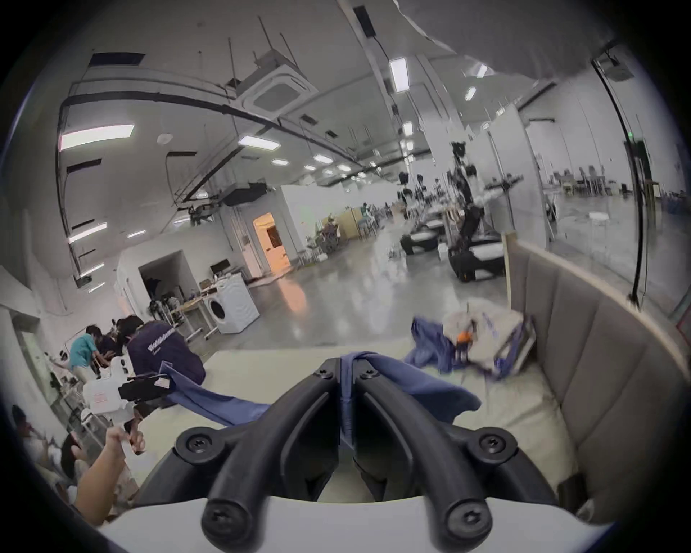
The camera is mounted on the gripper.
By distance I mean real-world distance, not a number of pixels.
[request] Next, the distance between the spot at (215, 307) and the spot at (406, 120).
[reply] 23.9 feet
[request] Next, the distance between the spot at (386, 314) and the spot at (321, 109).
[reply] 22.4 feet
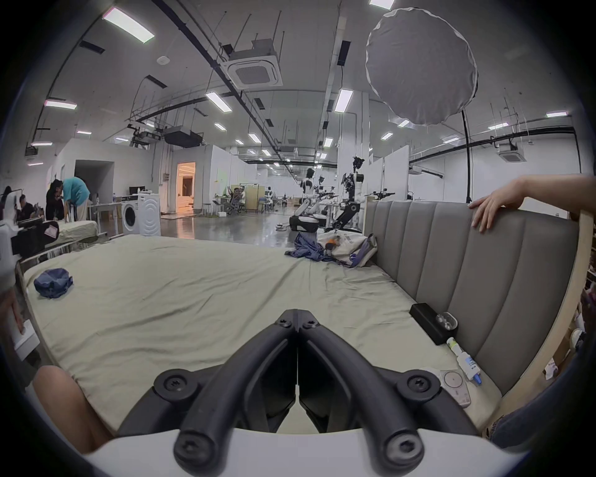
[request] Next, the distance between the spot at (377, 187) and the spot at (340, 347).
[reply] 12.6 feet
[request] Next, the distance between the spot at (310, 169) and the spot at (438, 240).
[reply] 13.7 feet
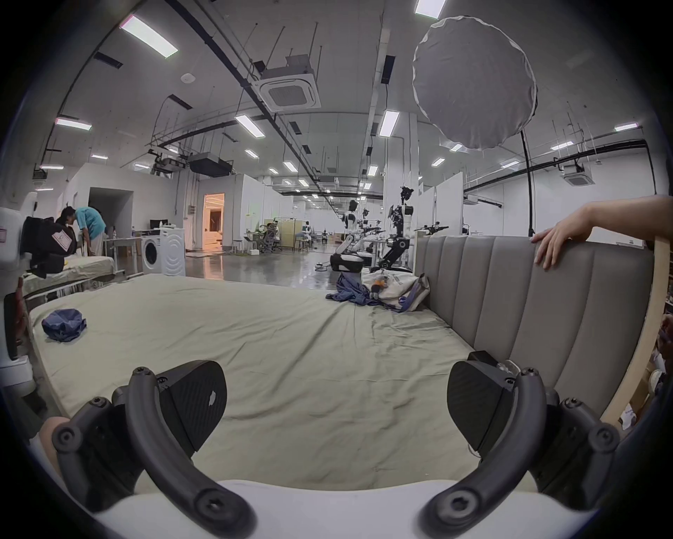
[request] Next, the distance between the spot at (212, 291) and the spot at (201, 192).
[reply] 26.5 feet
[request] Next, the distance between the spot at (433, 334) and the spot at (451, 225).
[reply] 8.1 feet
